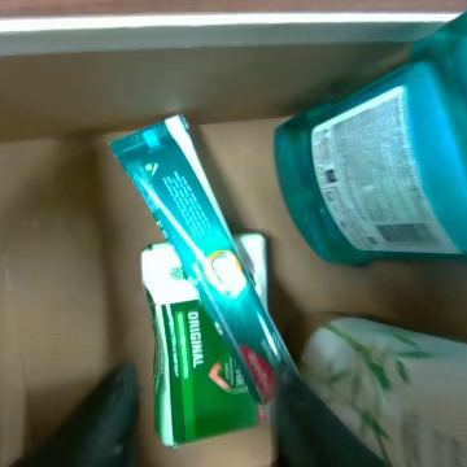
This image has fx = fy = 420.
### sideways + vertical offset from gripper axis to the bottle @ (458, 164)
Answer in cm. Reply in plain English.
You'd move 7.1 cm right and 3.9 cm up.

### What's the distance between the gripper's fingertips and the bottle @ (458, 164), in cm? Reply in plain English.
I estimate 9.1 cm.

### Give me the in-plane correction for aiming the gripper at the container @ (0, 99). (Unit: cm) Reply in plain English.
Correction is 6.6 cm left and 5.2 cm up.

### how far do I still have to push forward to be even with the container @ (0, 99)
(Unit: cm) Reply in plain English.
Roughly 6.8 cm.

